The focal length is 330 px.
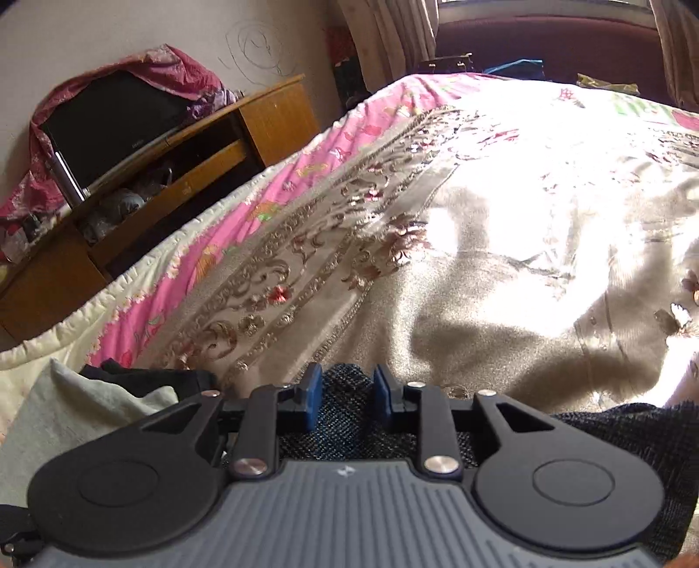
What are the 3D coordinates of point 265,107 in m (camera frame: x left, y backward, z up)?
(0.288, -1.011, 0.680)

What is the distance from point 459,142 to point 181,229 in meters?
0.506

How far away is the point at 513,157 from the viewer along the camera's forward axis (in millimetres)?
351

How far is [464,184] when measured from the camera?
1.098 ft

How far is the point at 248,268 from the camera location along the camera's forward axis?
0.347 m

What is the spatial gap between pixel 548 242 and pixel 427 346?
141 mm

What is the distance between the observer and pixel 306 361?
0.743 feet

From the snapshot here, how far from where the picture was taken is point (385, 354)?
0.673 ft

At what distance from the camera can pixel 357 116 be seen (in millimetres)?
735

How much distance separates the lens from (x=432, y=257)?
0.259m

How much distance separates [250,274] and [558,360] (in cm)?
29.3

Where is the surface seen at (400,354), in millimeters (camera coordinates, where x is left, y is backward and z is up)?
(-35, -201, -37)

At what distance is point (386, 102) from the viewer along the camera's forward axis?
2.547ft

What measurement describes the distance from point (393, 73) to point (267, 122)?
3.643 ft

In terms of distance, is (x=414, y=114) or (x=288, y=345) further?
(x=414, y=114)

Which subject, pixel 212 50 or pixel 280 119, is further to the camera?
pixel 212 50

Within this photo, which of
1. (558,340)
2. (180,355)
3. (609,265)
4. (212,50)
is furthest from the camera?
(212,50)
